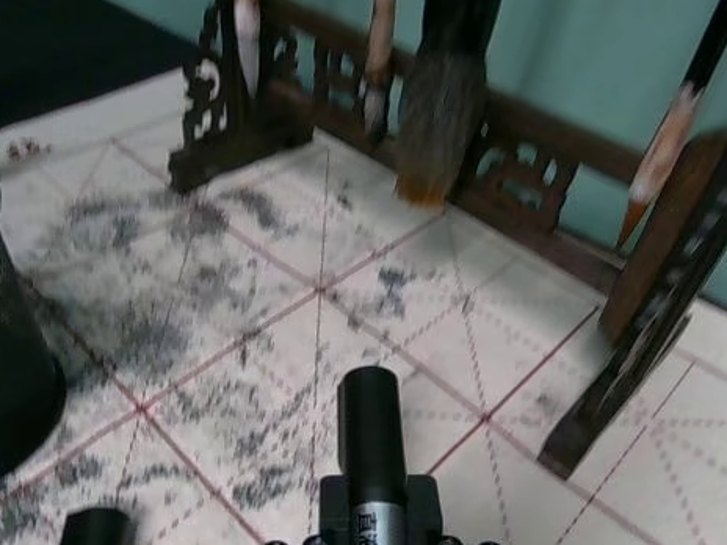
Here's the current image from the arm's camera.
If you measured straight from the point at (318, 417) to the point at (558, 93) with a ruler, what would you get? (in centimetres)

21.4 cm

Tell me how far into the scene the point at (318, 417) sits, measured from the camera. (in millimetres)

250 mm

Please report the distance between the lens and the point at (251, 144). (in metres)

0.376 m

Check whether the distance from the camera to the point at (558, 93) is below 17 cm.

no

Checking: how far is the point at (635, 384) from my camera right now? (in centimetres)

23.6 cm

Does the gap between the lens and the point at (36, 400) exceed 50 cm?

no

